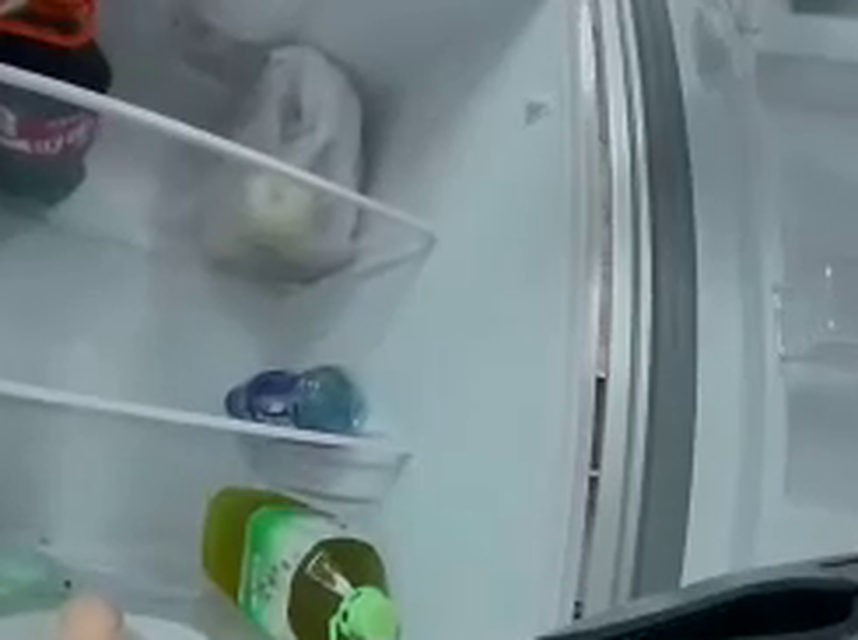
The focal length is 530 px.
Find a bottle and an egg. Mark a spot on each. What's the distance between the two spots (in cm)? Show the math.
Bottle: pixel (295, 571), depth ≈ 37.0 cm
Egg: pixel (92, 631), depth ≈ 28.9 cm
Gap across the image ≈ 11.9 cm
Depth gap = 37.0 - 28.9 = 8.1 cm
Distance = sqrt(gap across the image^2 + depth gap^2) = sqrt(11.9^2 + 8.1^2) = 14.4 cm
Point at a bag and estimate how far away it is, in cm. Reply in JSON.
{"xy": [264, 222], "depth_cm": 51.3}
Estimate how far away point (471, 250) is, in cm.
44.2
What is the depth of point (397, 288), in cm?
51.3
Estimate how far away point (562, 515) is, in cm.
32.3
